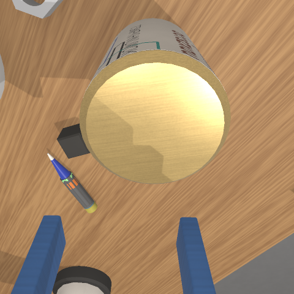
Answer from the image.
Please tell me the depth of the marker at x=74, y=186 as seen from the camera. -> 272 mm
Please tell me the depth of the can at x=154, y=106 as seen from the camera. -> 114 mm
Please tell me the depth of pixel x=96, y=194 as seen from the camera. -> 296 mm
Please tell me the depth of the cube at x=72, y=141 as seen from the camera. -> 228 mm
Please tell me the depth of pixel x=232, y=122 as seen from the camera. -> 243 mm
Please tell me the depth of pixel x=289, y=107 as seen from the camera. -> 234 mm
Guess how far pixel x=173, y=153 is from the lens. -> 128 mm
